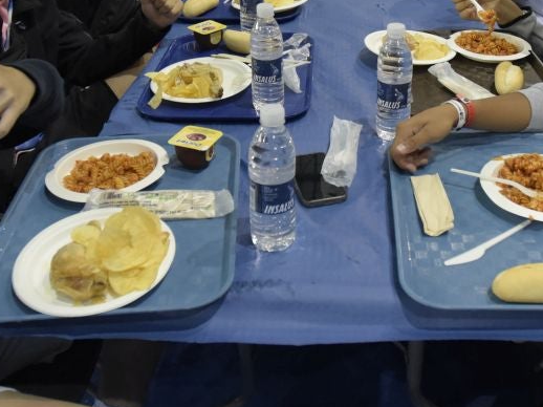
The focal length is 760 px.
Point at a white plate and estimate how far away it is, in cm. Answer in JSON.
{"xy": [45, 254], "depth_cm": 100.7}
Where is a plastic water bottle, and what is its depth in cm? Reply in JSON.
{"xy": [272, 181], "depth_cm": 101.0}
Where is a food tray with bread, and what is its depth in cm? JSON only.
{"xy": [527, 245], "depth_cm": 102.5}
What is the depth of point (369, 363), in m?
1.668
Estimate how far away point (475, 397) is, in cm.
158.5
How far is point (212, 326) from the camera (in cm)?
93.3
